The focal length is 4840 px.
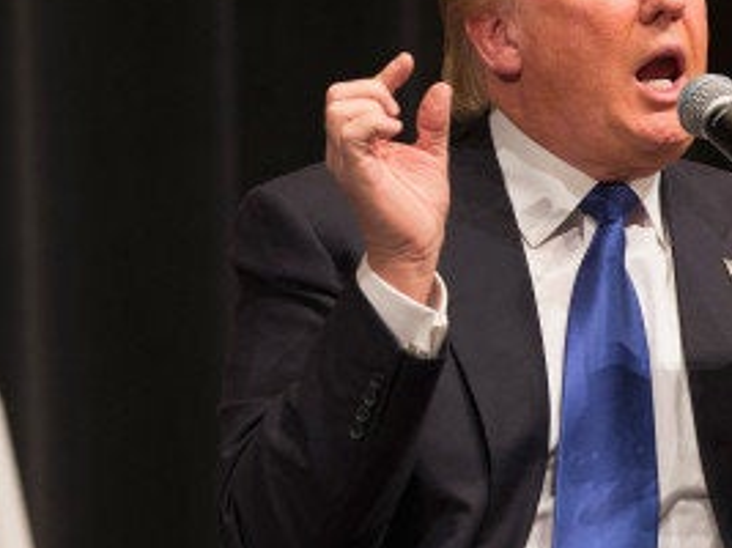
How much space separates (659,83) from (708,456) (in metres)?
0.51

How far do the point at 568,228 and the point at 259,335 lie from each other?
432mm

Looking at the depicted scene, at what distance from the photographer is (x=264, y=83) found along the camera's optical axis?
7.24 metres

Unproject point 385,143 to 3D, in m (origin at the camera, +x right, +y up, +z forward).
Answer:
(0.02, 0.13, 4.74)

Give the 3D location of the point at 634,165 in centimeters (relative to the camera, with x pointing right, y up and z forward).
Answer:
(30, 12, 538)

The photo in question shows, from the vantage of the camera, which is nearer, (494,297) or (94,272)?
(494,297)

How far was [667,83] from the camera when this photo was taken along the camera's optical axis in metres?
5.36

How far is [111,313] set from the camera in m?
7.01

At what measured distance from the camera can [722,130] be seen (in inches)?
186

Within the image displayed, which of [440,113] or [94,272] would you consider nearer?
[440,113]

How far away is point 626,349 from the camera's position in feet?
16.7

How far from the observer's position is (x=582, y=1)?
540cm

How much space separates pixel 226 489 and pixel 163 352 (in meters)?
2.12

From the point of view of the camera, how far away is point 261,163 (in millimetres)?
7228

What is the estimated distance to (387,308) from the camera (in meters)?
4.65

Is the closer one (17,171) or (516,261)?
(516,261)

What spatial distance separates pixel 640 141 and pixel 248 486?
28.8 inches

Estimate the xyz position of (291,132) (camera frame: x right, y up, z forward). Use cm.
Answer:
(-11, 21, 725)

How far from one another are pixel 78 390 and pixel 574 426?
6.79ft

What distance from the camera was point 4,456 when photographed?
538 cm

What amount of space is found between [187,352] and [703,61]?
6.11 feet
